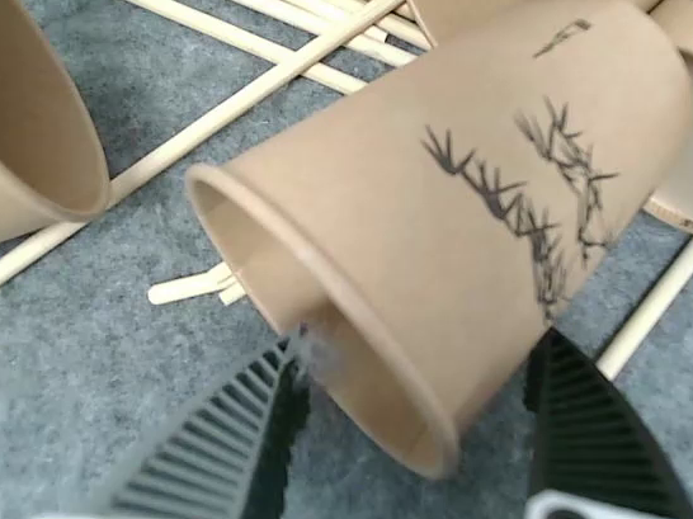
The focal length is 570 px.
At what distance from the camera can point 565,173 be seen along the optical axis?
3.94 inches

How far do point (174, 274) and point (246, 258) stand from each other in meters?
0.04

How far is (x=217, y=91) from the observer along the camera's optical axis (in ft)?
0.58

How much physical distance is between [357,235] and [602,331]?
0.367 feet

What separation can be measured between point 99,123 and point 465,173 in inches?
4.91

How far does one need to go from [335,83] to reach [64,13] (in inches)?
3.48

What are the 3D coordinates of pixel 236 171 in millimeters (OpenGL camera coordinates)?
(-17, 13, -87)

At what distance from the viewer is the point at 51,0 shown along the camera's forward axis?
181 mm

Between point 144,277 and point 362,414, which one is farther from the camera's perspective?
point 144,277

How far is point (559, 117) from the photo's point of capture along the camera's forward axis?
0.335 ft

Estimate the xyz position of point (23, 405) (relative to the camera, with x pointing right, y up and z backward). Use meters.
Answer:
(-0.084, -0.038, -0.152)

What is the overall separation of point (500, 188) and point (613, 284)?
3.70 inches

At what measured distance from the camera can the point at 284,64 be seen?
176mm

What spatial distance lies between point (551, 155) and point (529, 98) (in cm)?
1.1

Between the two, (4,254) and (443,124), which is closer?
(443,124)

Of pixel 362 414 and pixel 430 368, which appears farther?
pixel 362 414

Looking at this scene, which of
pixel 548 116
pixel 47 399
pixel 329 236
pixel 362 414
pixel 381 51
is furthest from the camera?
pixel 381 51

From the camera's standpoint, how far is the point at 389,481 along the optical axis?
0.15 m

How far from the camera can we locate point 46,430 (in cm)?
15.0

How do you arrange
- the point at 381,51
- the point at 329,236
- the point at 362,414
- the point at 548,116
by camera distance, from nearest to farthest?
1. the point at 329,236
2. the point at 548,116
3. the point at 362,414
4. the point at 381,51

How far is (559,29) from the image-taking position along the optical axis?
0.11 meters

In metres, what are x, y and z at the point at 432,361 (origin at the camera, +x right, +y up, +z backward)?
(0.013, -0.015, -0.085)

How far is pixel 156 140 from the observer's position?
0.17 m
